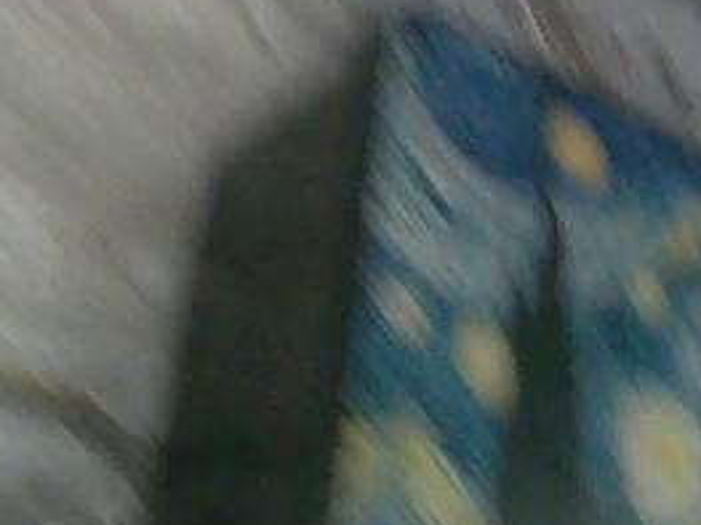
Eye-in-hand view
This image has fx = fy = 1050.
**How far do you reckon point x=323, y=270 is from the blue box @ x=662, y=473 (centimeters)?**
Approximately 8.9 cm.

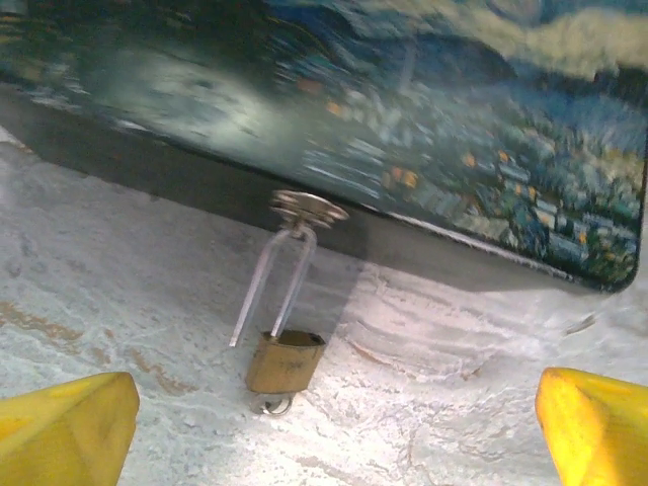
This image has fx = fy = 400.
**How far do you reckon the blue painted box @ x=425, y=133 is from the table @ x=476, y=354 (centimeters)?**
Approximately 14.0 cm.

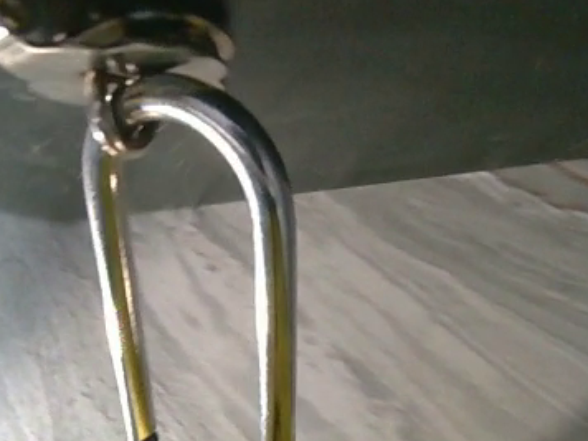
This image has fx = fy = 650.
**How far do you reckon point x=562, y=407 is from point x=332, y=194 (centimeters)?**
Approximately 5.2 cm.

